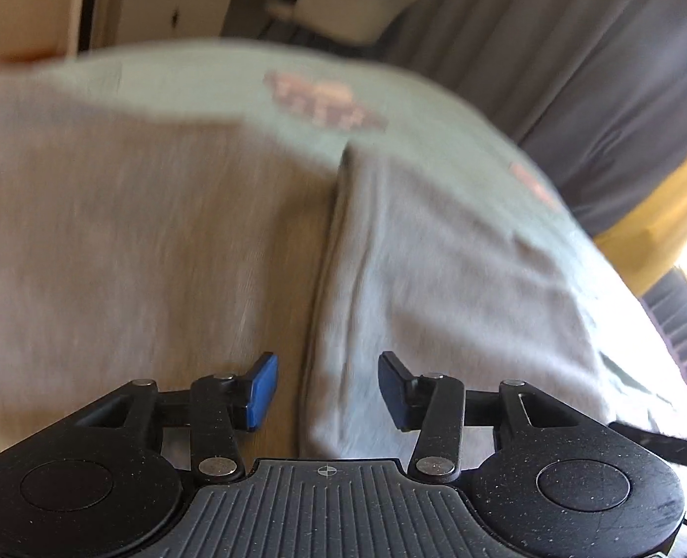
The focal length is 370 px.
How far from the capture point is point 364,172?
25.0 cm

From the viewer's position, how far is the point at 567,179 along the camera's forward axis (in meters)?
1.221

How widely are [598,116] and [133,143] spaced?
1465 mm

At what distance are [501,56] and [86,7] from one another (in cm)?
166.9

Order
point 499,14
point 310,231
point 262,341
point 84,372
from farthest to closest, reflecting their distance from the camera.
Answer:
point 499,14, point 310,231, point 262,341, point 84,372

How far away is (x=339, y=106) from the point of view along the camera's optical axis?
1.438 feet

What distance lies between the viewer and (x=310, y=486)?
0.057 meters

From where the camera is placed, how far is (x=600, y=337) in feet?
1.276

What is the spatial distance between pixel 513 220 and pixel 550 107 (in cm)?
108.1

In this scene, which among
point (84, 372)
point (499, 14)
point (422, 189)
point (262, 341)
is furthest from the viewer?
point (499, 14)

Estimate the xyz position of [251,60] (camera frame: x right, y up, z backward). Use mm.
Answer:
(-120, 293, -428)

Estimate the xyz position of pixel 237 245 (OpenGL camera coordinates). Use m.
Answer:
(-0.057, 0.018, -0.198)

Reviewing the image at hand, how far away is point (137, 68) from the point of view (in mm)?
331

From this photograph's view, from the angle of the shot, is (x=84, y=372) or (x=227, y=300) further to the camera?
(x=227, y=300)

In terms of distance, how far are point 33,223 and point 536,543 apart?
23.6 centimetres

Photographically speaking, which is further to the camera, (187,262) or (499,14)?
(499,14)

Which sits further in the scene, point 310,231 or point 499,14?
point 499,14

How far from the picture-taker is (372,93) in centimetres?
51.5

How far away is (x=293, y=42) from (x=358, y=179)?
5.277 feet

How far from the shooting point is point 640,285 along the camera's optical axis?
1124mm

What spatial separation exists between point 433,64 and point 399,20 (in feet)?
1.037

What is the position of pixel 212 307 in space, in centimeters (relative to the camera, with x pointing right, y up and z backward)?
(-6.4, -1.4, -17.5)

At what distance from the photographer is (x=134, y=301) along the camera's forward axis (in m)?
0.160
